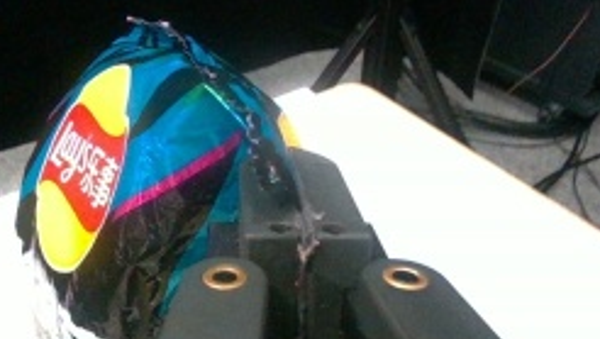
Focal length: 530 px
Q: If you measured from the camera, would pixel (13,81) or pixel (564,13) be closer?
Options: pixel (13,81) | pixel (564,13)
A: pixel (13,81)
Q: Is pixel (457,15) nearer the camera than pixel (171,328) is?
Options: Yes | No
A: No
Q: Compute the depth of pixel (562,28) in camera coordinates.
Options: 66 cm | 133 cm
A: 133 cm
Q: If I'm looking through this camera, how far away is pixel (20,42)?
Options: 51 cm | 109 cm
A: 109 cm
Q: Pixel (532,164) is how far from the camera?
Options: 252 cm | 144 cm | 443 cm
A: 144 cm
